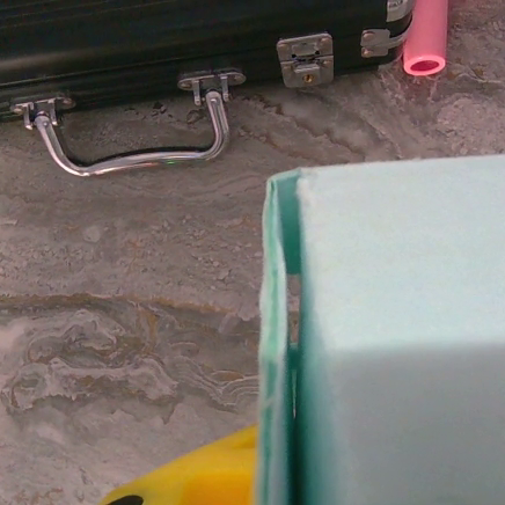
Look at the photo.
In this photo, would you say the pink tube seen at column 427, row 41 is down or up from the metal handle seen at column 139, row 160?
Up.
Gripper needs clearance from the pink tube seen at column 427, row 41. Right or left?
Left.
Horizontally, is the gripper to the left or right of the metal handle seen at column 139, row 160 in the frame?
Right.
